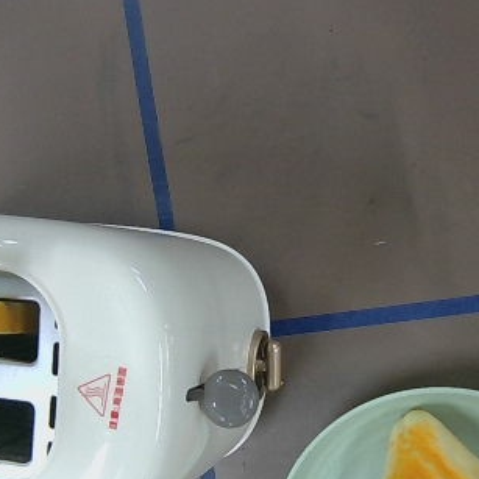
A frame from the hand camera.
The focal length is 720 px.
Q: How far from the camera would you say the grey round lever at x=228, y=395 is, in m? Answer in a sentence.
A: Seen from the camera, the grey round lever at x=228, y=395 lies at a depth of 0.290 m.
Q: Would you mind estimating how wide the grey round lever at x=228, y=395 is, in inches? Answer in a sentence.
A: A gripper closing on the grey round lever at x=228, y=395 needs an opening of about 0.9 in.
